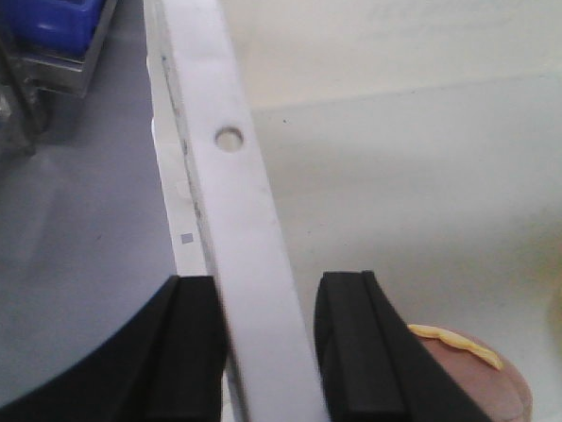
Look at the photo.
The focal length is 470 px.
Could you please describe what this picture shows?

A close, slightly blurry view shows two dark gripper fingers around a long white bar with a round hole in it, above a pale surface with a pinkish rounded object at the lower right.

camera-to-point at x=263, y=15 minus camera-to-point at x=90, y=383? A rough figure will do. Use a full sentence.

The front-to-back separation from the point at x=90, y=383 back to the point at x=263, y=15 is 21cm.

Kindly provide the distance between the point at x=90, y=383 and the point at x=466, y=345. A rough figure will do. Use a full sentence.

The direct distance between the point at x=90, y=383 and the point at x=466, y=345 works out to 31cm.

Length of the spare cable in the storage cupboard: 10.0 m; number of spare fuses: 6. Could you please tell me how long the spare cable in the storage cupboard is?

10.0 m

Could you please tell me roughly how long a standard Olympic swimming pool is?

An Olympic swimming pool is 50 metres long.

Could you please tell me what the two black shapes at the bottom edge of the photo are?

The gripper's fingers

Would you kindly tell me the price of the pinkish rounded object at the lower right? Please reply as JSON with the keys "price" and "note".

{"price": null, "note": "The price can't be told from the photo."}

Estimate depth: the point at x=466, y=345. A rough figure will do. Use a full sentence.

The scene depth at the point at x=466, y=345 is 33cm.

